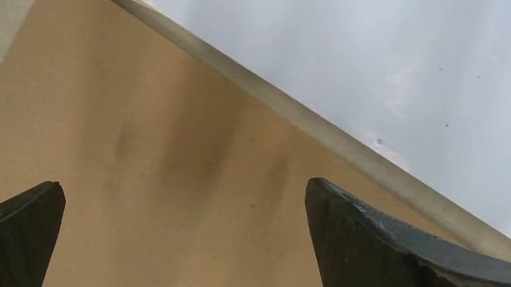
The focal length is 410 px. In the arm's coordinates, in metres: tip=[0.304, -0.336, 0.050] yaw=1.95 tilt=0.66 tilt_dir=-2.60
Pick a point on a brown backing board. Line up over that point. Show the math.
Brown backing board: pixel (111, 117)
Spot straight below the gripper: (195, 166)
Offset right in the image ≈ -0.036 m
Offset up in the image ≈ 0.020 m
Image right, in the arm's axes = (cos(yaw), sin(yaw)) = (cos(1.95), sin(1.95)) = (-0.370, 0.929)
Image up, in the arm's axes = (-sin(yaw), cos(yaw)) = (-0.929, -0.370)
Move = offset right * image right + offset up * image up = -0.036 * (-0.370, 0.929) + 0.020 * (-0.929, -0.370) = (-0.005, -0.041) m
New position = tip + move = (0.304, -0.336) + (-0.005, -0.041) = (0.299, -0.377) m
Distance to move = sqrt((-0.005)^2 + (-0.041)^2) = 0.041 m
Lined up before the move (within 0.02 m)? 0.041 >= 0.02, so no
